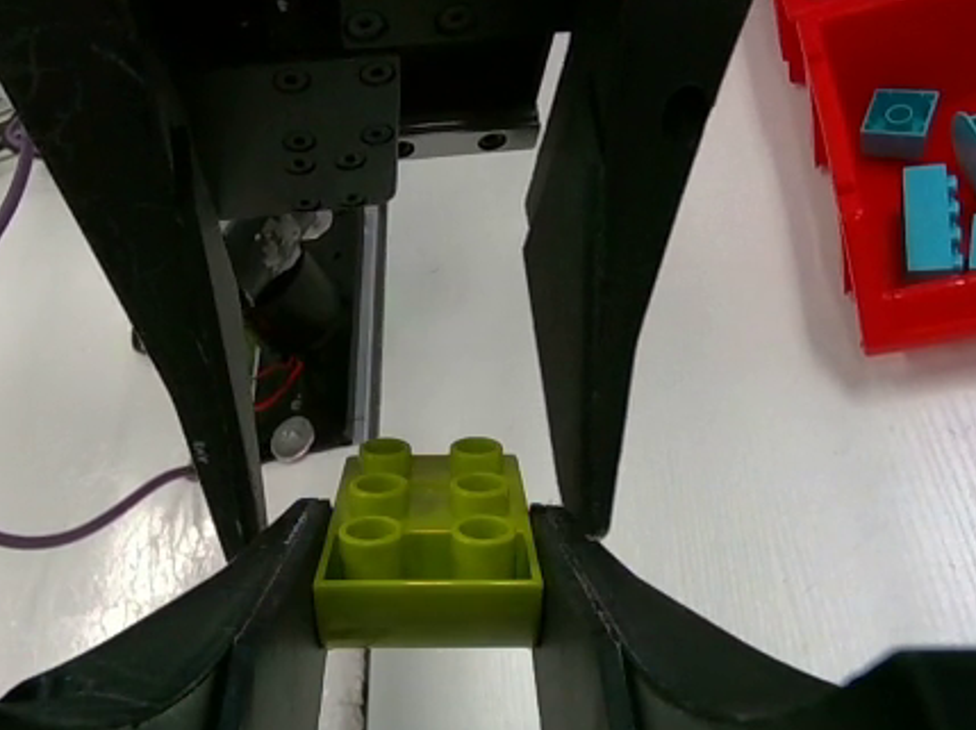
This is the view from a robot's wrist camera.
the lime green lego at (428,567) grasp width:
0.03 m
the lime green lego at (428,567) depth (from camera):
0.13 m
